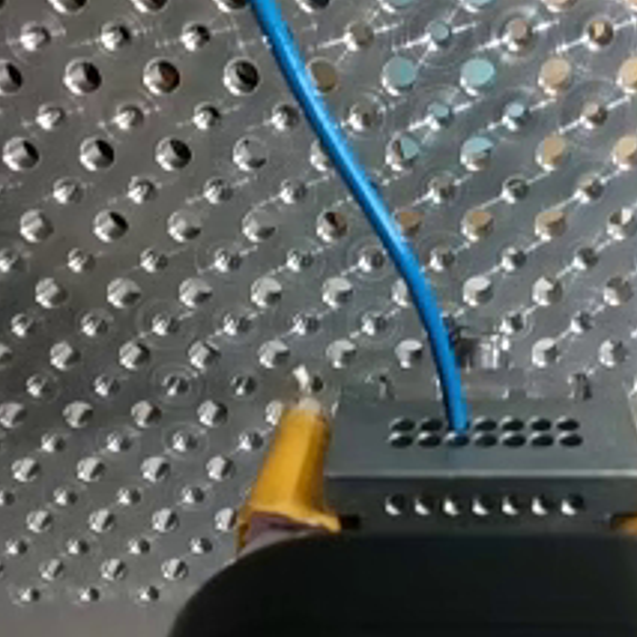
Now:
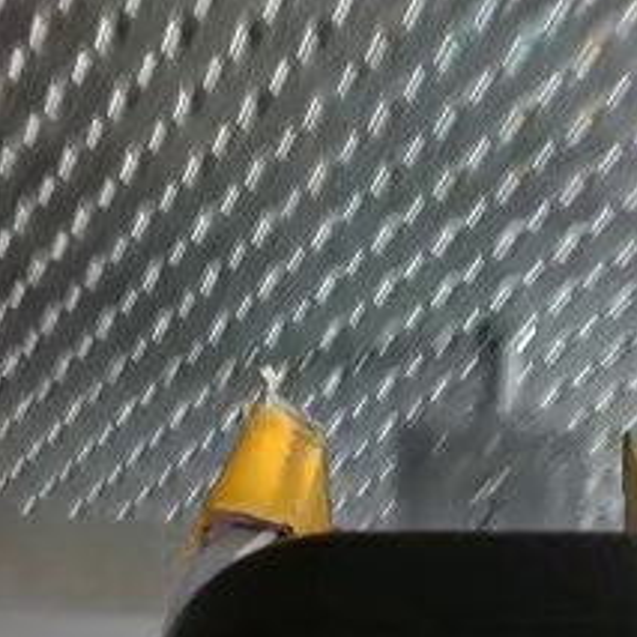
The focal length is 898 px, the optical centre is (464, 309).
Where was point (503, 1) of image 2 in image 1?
out of view
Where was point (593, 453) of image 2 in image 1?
hidden
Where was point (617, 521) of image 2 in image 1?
hidden
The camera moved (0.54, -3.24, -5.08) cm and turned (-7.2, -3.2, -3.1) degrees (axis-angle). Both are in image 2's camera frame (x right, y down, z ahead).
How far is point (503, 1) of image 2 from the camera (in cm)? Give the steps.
Same point in image 1: out of view, so can't triangulate
Depth ≈ 25.2 cm
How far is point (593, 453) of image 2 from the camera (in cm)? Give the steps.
Same point in image 1: hidden, so can't triangulate
Depth ≈ 34.0 cm
